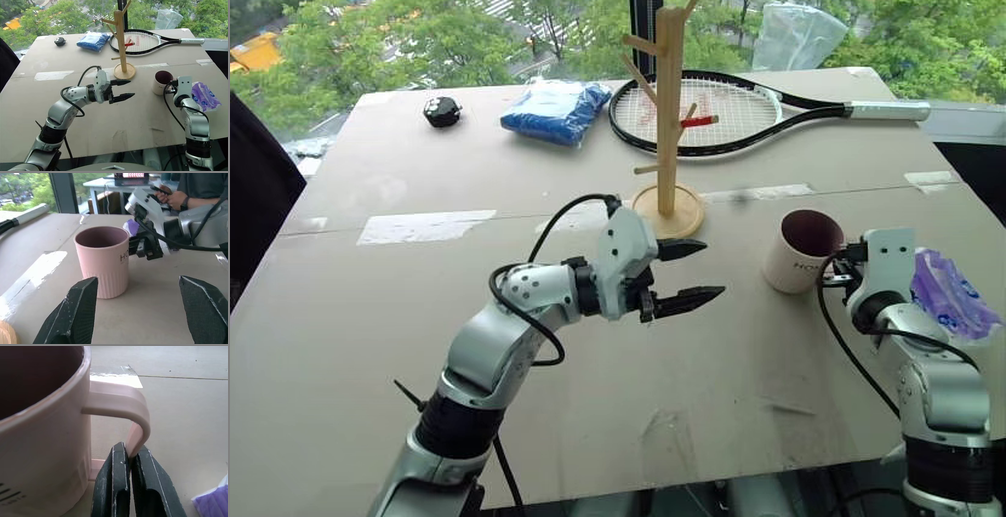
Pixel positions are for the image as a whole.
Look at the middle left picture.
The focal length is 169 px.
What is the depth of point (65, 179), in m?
0.871
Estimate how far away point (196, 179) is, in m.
0.882
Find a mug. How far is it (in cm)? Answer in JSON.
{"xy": [103, 260], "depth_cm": 22.3}
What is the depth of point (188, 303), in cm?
9.0
